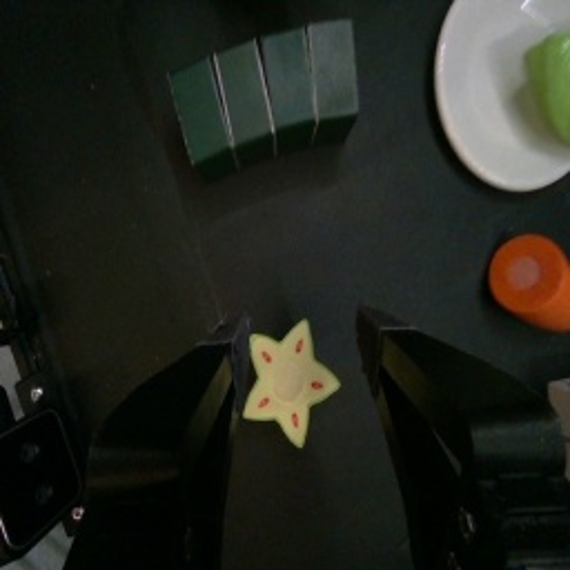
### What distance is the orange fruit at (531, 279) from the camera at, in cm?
The depth is 19.8 centimeters.

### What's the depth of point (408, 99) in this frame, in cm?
Its depth is about 21.5 centimeters.

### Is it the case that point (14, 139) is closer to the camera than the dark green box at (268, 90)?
no

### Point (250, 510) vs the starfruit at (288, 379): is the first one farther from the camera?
yes

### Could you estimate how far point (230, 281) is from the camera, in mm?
215 millimeters.

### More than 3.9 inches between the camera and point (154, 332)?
yes

